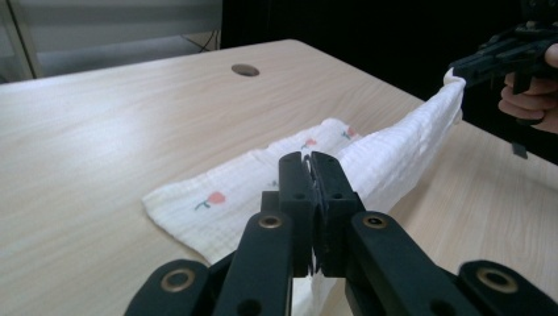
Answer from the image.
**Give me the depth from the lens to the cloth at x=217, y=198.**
10.4 inches

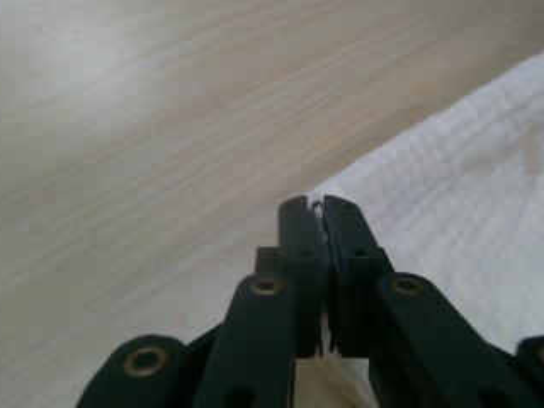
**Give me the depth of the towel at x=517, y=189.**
6.6 inches

